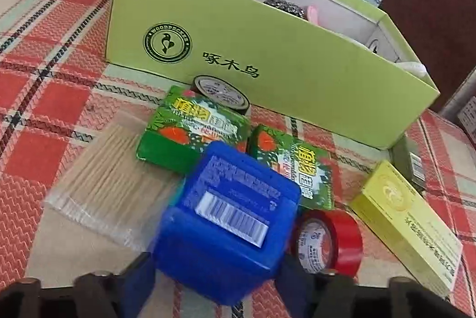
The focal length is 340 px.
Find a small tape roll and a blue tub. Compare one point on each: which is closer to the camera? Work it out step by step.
Small tape roll: at (222, 91), depth ≈ 24.5 cm
Blue tub: at (225, 223), depth ≈ 13.3 cm
Comparison: 13.3 < 24.5
Closer: blue tub
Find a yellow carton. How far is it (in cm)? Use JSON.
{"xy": [408, 223], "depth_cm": 23.7}
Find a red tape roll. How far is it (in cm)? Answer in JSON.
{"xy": [329, 242], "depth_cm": 17.5}
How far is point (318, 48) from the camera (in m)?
0.226
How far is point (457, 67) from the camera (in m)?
0.389
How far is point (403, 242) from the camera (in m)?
0.228
